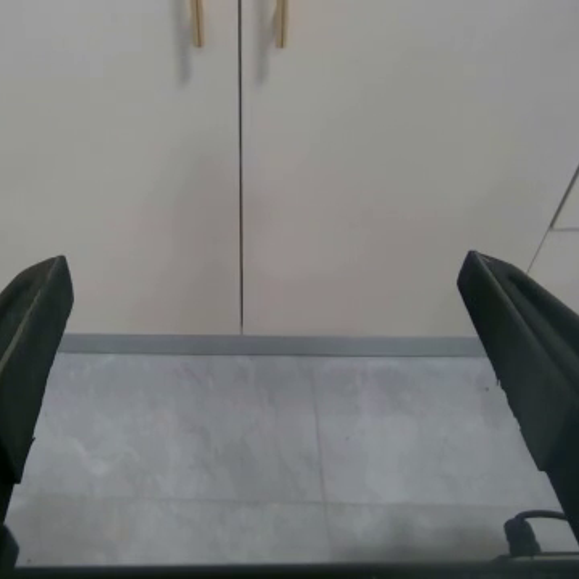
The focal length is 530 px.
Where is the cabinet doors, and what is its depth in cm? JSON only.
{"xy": [393, 161], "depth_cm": 66.4}
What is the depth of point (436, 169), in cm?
67.1
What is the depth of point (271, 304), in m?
0.85
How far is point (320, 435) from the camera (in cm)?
89.6
